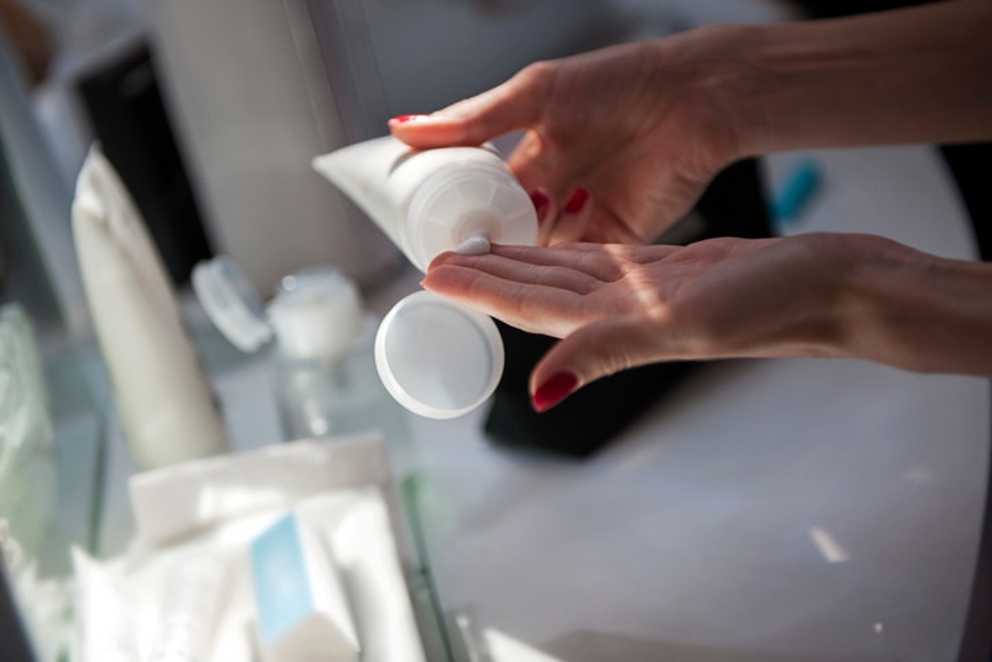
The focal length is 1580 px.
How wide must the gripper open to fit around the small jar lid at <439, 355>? 0.048 m
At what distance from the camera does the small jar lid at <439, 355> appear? 0.578 m
